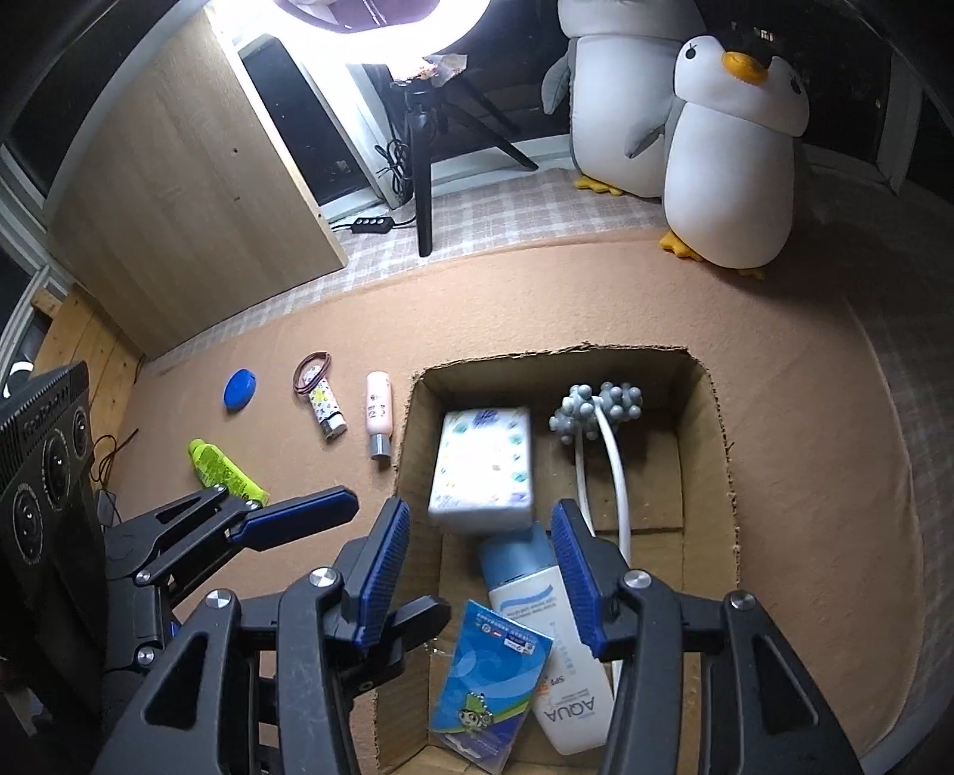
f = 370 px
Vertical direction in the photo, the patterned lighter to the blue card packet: down.
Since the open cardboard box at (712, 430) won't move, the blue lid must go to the right in the image to meet it.
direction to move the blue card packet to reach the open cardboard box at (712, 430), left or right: right
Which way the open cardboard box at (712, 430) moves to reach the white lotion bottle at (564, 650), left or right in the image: left.
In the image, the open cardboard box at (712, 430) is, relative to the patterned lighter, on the right.
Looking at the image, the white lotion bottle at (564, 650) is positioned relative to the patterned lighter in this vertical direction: down.
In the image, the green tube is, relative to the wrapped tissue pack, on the left.
